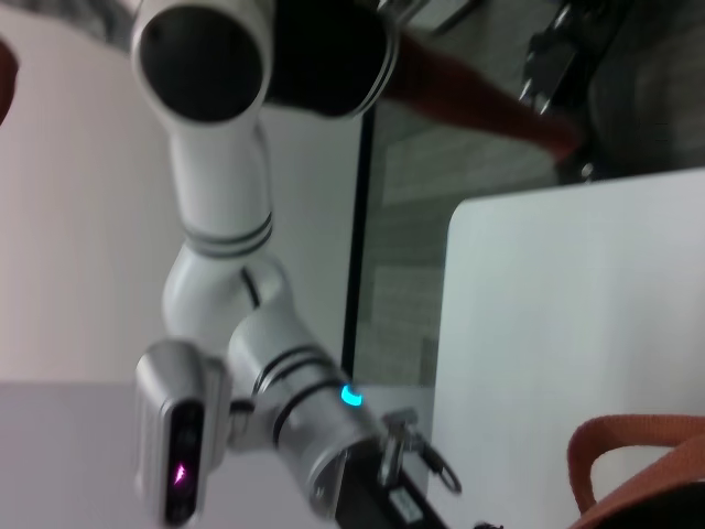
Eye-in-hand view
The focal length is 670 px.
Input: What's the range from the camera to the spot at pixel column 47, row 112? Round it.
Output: Approx. 237 centimetres
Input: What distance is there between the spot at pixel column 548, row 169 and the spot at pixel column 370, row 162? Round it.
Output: Approx. 129 centimetres
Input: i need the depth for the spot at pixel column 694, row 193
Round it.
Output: Approx. 43 centimetres
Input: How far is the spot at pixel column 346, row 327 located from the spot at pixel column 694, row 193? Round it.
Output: Approx. 261 centimetres
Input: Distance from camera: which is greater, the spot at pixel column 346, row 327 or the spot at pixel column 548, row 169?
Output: The spot at pixel column 346, row 327
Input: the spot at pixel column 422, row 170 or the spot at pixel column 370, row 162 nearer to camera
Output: The spot at pixel column 422, row 170
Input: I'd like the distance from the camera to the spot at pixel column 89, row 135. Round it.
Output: Approx. 242 centimetres
